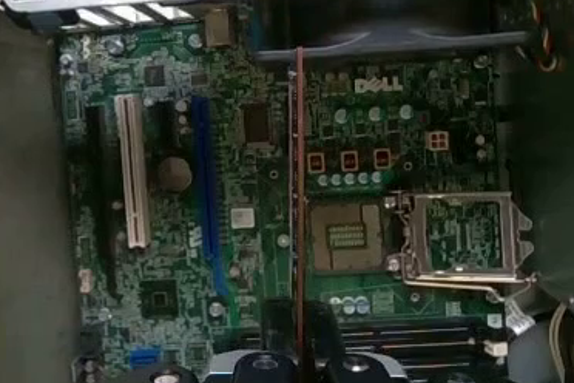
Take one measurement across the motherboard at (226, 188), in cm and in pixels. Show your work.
True span ≈ 24.5 cm
Endpoints: (71, 199), (499, 171)
Apparent span = √((499 − 71)² + (199 − 171)²) = 429 px
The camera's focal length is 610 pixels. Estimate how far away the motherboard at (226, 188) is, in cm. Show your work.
Depth = focal length × true span ÷ apparent span = 610 × 24.5 ÷ 429 = 34.8 cm
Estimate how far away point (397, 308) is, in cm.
34.7
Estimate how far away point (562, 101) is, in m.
0.269
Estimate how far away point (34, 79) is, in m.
0.330
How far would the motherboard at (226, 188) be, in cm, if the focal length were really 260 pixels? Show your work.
Depth = focal length × true span ÷ apparent span = 260 × 24.5 ÷ 429 = 14.8 cm
